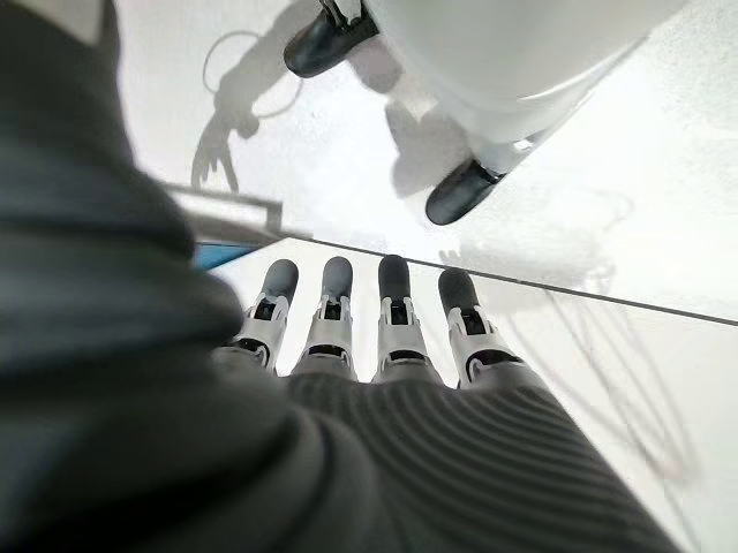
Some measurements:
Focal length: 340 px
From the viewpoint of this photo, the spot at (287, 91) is 58.0 cm away.
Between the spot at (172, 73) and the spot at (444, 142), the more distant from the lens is the spot at (172, 73).
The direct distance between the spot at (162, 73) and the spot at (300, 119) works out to 31.8 cm.
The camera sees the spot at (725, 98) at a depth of 37.6 cm.
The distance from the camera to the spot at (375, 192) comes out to 58.0 cm.
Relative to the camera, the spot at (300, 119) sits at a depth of 58.5 cm.
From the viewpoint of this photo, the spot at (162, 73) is 66.5 cm away.
